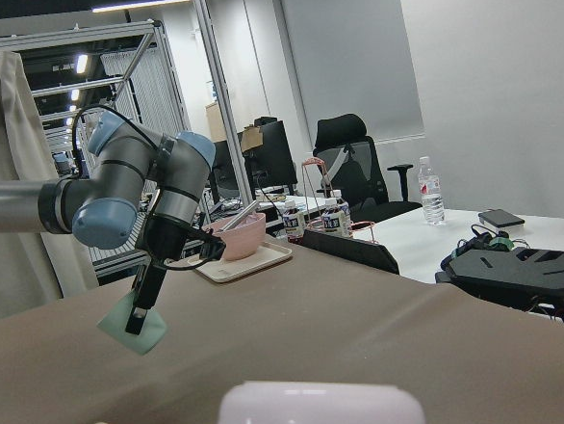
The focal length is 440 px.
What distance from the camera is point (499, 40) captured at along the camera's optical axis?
2.568 meters

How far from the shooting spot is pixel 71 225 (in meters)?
0.582

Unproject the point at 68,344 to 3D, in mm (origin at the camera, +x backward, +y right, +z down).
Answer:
(-904, -434, 270)

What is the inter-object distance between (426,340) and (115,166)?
486 mm

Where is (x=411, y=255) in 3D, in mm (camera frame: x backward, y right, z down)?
(-1263, 364, 123)

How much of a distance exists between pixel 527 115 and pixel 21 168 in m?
2.582

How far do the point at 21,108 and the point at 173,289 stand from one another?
3.498 ft

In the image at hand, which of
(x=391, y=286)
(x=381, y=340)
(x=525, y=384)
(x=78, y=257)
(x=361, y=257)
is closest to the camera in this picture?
(x=525, y=384)

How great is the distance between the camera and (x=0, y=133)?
1.638 metres

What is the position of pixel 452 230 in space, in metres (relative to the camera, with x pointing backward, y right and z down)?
(-1.392, 0.529, 0.058)

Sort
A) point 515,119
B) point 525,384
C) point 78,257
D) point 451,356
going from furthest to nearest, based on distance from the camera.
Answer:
point 515,119, point 78,257, point 451,356, point 525,384

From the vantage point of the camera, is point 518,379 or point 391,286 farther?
point 391,286

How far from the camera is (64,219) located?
58.3 centimetres

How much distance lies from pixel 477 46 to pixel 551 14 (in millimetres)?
451

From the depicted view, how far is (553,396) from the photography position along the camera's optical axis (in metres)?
0.456

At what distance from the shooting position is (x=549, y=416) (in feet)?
1.414

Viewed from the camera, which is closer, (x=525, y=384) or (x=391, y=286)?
(x=525, y=384)

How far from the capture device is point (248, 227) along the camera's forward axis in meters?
1.184

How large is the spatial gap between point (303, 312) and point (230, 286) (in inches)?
11.23

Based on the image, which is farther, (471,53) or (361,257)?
(471,53)

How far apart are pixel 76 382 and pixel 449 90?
9.452ft

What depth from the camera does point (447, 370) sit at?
21.20 inches

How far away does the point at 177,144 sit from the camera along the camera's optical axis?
688 millimetres
